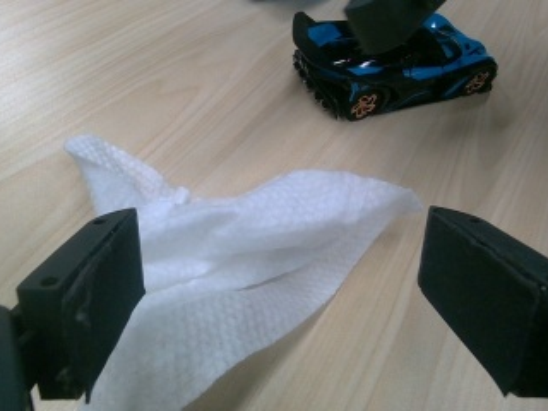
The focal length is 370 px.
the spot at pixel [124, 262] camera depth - 8 cm.
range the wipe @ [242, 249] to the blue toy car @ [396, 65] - 15 cm.
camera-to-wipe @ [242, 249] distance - 15 cm.
